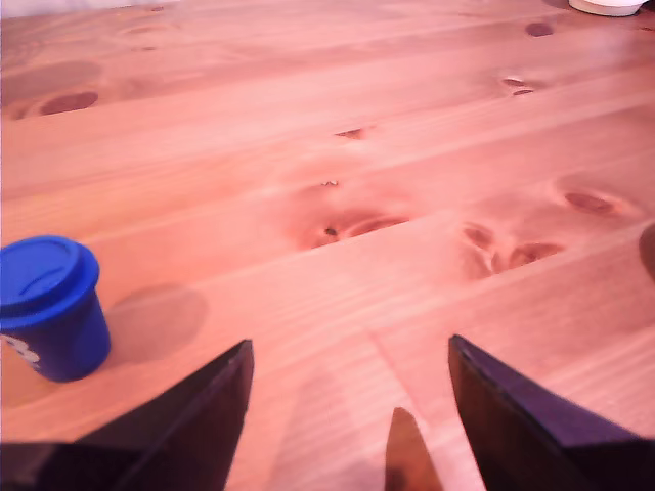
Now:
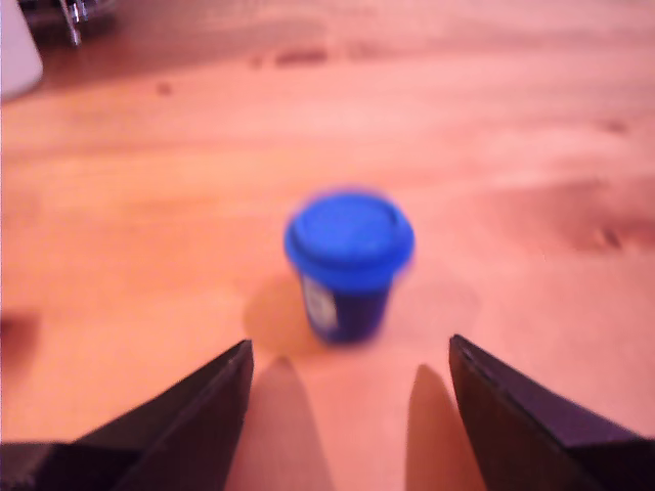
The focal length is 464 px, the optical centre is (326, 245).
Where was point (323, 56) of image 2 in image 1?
[94, 98]
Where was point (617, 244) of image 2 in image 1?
[336, 239]
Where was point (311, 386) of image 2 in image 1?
hidden
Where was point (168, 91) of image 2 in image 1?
out of view
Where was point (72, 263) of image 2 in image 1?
out of view
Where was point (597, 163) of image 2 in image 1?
[332, 167]
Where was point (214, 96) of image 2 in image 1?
out of view
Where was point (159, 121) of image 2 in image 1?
out of view
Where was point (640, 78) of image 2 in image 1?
[381, 85]
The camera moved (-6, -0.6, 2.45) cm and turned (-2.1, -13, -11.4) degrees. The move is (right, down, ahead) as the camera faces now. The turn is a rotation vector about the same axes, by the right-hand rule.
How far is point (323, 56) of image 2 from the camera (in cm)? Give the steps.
Match in image 1: (94, 98)
Lens distortion: small
Corrected for the turn = (94, 98) rotated by (2.1, 13, 11.4) degrees = (243, 60)
Parallax in x = 243 − 323 = -80 px
Pixels from centre = 243 − 326 = -83 px
Depth = (focal length × move right − pixels from centre × move ahead) ÷ parallax = (464 × (-6) − (-83) × 2.45) ÷ (-80) = (-2784 − (-203.35)) ÷ (-80) = -2580.65 ÷ (-80) = 32.3 cm
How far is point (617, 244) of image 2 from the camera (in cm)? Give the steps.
Match in image 1: (336, 239)
Lens distortion: small
Corrected for the turn = (336, 239) rotated by (2.1, 13, 11.4) degrees = (446, 234)
Parallax in x = 446 − 617 = -171 px
Pixels from centre = 446 − 326 = 120 px
Depth = (focal length × move right − pixels from centre × move ahead) ÷ parallax = (464 × (-6) − 120 × 2.45) ÷ (-171) = (-2784 − 294) ÷ (-171) = -3078 ÷ (-171) = 18.0 cm
